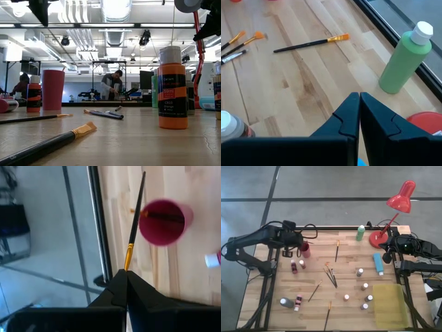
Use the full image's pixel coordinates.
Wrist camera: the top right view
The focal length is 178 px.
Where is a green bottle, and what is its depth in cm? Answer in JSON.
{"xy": [403, 61], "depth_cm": 29.1}
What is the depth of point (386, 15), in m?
1.865
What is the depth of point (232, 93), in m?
0.335
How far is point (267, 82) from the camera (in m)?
0.357
